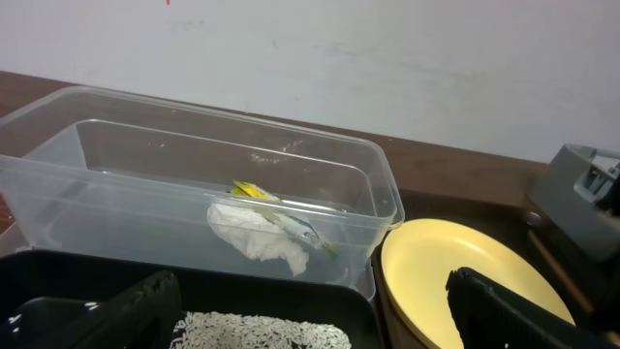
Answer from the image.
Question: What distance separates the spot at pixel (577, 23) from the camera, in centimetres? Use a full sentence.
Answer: The camera sees the spot at pixel (577, 23) at a depth of 54.0 centimetres.

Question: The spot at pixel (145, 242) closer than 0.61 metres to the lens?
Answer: Yes

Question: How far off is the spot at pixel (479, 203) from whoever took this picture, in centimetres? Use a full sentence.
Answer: From the viewpoint of this photo, the spot at pixel (479, 203) is 45.9 centimetres away.

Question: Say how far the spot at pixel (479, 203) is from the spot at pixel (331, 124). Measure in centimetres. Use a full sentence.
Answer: The direct distance between the spot at pixel (479, 203) and the spot at pixel (331, 124) works out to 29.4 centimetres.

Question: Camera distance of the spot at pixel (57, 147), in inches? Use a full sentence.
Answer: The camera sees the spot at pixel (57, 147) at a depth of 11.3 inches.

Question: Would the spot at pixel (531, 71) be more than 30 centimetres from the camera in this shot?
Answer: Yes

